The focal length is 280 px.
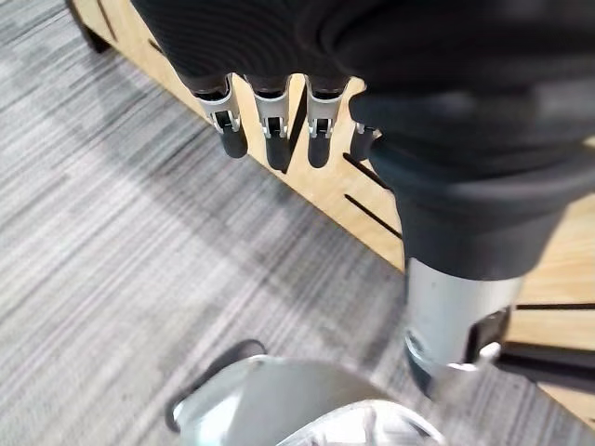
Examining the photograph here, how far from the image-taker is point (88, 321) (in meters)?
0.508

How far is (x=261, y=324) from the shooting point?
560 millimetres

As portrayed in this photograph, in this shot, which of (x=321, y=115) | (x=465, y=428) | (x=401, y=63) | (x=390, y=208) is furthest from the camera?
(x=465, y=428)

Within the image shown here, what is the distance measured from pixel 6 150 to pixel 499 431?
118.2 centimetres

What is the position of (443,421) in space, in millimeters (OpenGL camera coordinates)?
(281, -384, -572)

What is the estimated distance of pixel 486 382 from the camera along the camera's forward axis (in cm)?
60.9

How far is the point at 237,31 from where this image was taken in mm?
66

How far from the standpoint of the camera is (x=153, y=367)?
1.661 feet

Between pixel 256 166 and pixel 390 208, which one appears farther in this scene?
pixel 256 166

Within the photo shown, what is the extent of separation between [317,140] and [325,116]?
20 millimetres

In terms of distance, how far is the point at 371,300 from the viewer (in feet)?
2.010

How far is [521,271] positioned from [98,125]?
0.796 m

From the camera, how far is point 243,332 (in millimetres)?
550

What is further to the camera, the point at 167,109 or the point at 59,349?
the point at 167,109

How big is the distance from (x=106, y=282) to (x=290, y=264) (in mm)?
352

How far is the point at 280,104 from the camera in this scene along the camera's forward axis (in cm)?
13.9

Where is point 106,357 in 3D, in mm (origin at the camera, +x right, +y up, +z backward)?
(-352, -221, -497)

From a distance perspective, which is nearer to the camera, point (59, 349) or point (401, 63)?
point (401, 63)

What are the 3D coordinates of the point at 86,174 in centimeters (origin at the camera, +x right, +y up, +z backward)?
(-45.7, 12.2, -58.8)

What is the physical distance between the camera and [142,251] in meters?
0.560

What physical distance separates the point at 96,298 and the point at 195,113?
45.1 centimetres

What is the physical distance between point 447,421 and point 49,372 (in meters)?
0.747

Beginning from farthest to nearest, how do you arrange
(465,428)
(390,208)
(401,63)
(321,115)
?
(465,428), (390,208), (321,115), (401,63)
